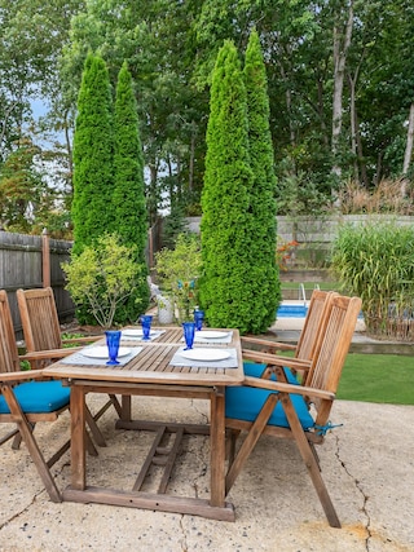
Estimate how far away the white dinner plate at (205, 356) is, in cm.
208.4
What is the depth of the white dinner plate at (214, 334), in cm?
274.4
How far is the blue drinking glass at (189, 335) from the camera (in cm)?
226.8
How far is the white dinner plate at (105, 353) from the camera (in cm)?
222.1
